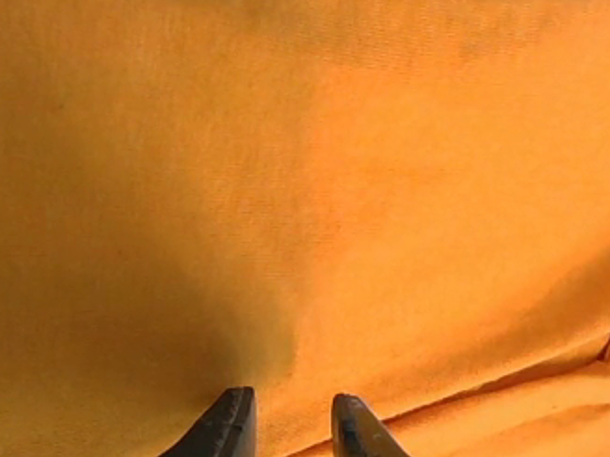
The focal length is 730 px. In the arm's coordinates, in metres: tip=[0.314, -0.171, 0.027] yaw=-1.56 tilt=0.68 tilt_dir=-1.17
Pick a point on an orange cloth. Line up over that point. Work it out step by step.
Orange cloth: at (36, 197)
Where the gripper would land: (268, 385)
Offset right in the picture ≈ -0.039 m
Offset up in the picture ≈ 0.055 m
Picture right, in the arm's axes = (cos(yaw), sin(yaw)) = (cos(-1.56), sin(-1.56)) = (0.011, -1.000)
Picture up, in the arm's axes = (-sin(yaw), cos(yaw)) = (1.000, 0.011)
Move = offset right × picture right + offset up × picture up = -0.039 × (0.011, -1.000) + 0.055 × (1.000, 0.011) = (0.055, 0.040) m
Goal = tip + move = (0.314, -0.171) + (0.055, 0.040) = (0.369, -0.131) m
Length of the move = √(0.055² + 0.040²) = 0.068 m
Lined up already (within 0.02 m)? 0.068 ≥ 0.02, so no
